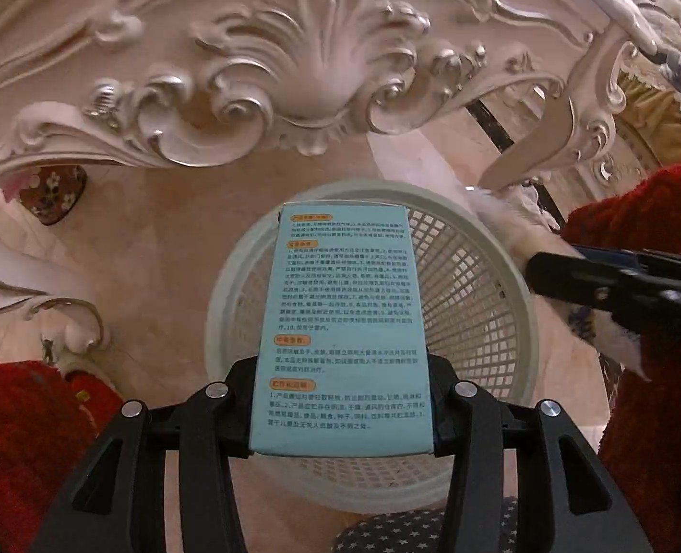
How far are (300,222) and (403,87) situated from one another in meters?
0.13

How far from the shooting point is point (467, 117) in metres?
0.67

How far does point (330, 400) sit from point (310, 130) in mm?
159

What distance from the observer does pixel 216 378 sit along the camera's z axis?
0.17 m

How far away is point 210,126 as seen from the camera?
143mm

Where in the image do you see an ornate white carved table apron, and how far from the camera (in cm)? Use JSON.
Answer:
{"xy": [293, 73], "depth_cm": 12.5}

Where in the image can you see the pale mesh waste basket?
(526, 299)

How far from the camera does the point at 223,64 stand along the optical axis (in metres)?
0.11

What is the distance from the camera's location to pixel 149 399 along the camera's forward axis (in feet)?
1.14

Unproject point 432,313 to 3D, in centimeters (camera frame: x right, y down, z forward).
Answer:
(10.7, 4.4, 33.1)

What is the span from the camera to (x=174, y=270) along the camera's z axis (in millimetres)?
425

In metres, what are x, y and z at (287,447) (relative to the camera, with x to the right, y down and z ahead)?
(-0.013, 0.042, 0.063)

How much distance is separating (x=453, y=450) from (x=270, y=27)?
176mm

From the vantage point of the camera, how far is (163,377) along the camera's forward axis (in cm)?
36.5

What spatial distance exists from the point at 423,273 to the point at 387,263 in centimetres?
22.5

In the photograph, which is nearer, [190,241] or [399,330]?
[399,330]

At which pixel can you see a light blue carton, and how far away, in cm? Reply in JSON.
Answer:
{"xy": [341, 323], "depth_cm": 8.1}

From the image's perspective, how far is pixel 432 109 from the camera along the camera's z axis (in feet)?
0.62

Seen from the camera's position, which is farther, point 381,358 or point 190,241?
point 190,241

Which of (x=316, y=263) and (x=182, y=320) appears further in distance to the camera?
(x=182, y=320)
